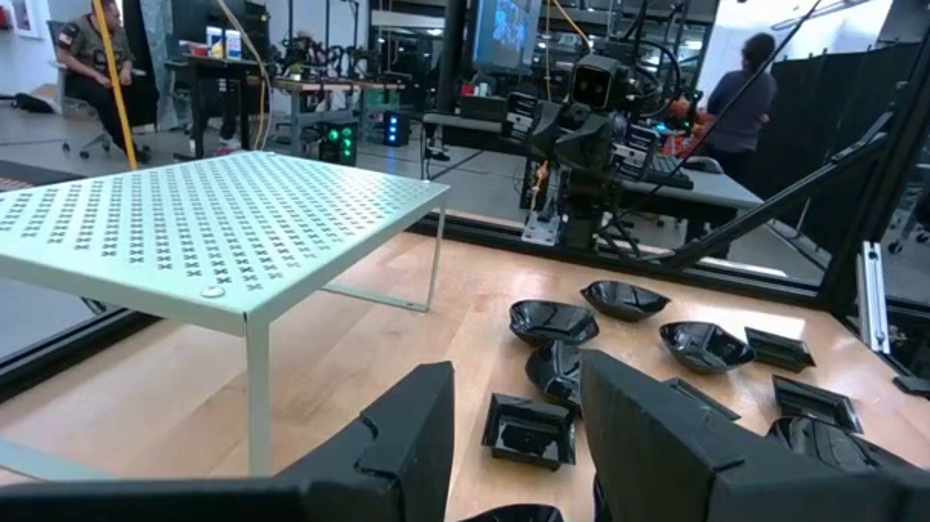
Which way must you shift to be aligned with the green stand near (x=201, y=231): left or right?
left

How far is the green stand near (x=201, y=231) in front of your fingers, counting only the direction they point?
179 millimetres

